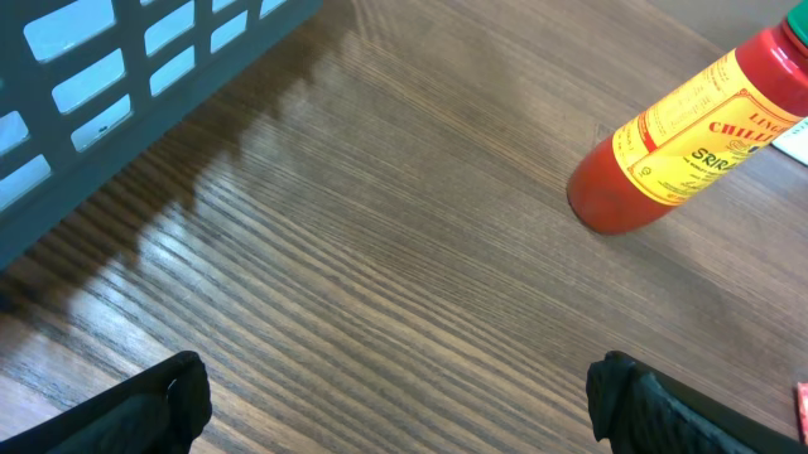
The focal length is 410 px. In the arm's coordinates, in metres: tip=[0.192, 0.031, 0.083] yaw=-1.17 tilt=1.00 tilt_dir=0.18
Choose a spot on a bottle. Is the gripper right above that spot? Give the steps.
Bottle: pixel (739, 105)
Going straight down, the gripper lands at: (330, 409)
Gap right in the picture ≈ 0.162 m
Gap up in the picture ≈ 0.128 m
Picture right, in the arm's axes = (cos(yaw), sin(yaw)) = (cos(-1.17), sin(-1.17)) = (0.390, -0.921)
Picture up, in the arm's axes = (-sin(yaw), cos(yaw)) = (0.921, 0.390)
Move = gap right × picture right + gap up × picture up = 0.162 × (0.390, -0.921) + 0.128 × (0.921, 0.390) = (0.181, -0.099) m
Target = tip + move = (0.192, 0.031) + (0.181, -0.099) = (0.373, -0.068) m
Length of the move = √(0.181² + (-0.099)²) = 0.206 m
Lined up (within 0.02 m)? 0.206 ≥ 0.02, so no
